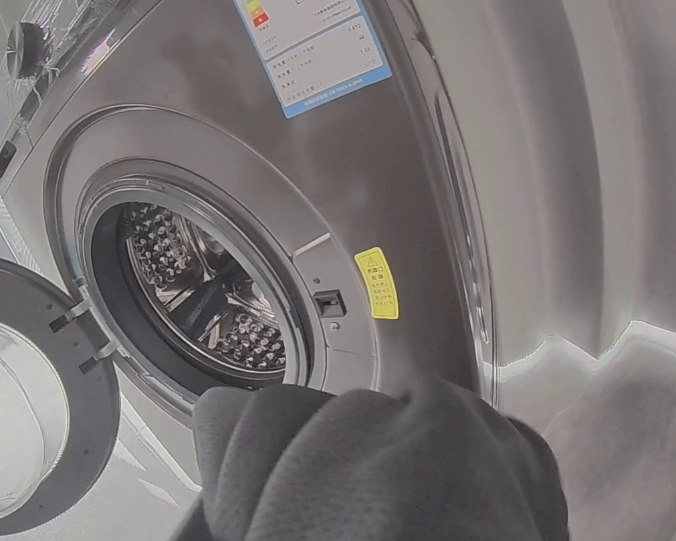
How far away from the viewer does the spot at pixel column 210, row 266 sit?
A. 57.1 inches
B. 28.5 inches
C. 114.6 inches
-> B
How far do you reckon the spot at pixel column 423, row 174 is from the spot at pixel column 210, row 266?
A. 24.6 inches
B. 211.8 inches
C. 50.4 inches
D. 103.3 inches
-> A
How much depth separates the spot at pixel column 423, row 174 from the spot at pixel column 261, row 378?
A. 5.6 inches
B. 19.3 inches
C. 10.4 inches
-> C
